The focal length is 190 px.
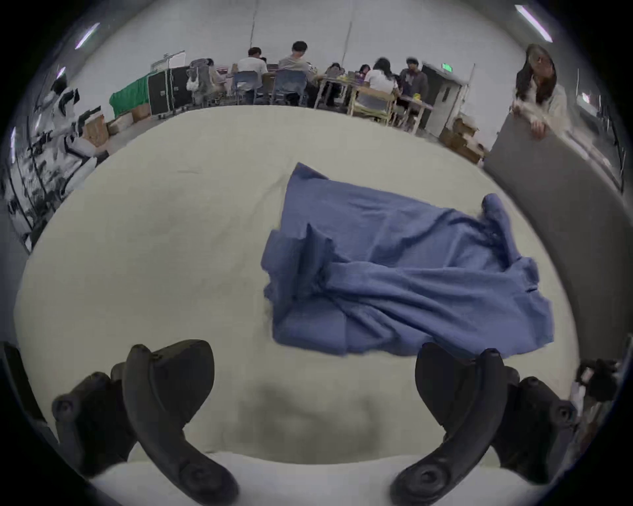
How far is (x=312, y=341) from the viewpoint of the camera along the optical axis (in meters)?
0.146

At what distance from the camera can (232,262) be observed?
0.195m

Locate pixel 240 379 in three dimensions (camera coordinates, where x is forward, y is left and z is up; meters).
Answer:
(0.126, 0.064, -0.106)

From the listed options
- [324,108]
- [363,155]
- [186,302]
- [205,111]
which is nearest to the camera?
[186,302]

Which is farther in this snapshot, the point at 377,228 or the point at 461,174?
the point at 461,174

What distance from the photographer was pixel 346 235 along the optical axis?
23.4 cm

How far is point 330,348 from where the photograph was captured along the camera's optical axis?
0.147 meters

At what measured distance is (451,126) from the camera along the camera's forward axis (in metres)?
3.796

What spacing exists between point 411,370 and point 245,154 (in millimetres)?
471

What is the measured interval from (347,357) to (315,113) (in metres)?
0.989

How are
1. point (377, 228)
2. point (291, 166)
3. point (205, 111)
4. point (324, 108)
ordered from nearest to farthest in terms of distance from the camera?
point (377, 228)
point (291, 166)
point (205, 111)
point (324, 108)

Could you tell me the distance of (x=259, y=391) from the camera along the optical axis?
0.122 metres

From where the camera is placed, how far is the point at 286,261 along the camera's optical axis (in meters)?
0.157

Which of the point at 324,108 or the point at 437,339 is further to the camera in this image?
the point at 324,108

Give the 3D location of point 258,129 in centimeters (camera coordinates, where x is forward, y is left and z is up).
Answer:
(48.5, 18.3, 39.0)

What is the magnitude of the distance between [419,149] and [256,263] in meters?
0.801

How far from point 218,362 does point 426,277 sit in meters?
0.234

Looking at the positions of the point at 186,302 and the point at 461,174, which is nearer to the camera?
the point at 186,302

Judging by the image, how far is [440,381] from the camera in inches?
2.66

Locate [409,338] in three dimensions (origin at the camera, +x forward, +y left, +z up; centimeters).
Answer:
(15.0, -8.7, -7.9)

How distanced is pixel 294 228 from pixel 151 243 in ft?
0.674

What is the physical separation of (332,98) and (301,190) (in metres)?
4.322

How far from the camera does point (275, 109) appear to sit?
2.400 feet
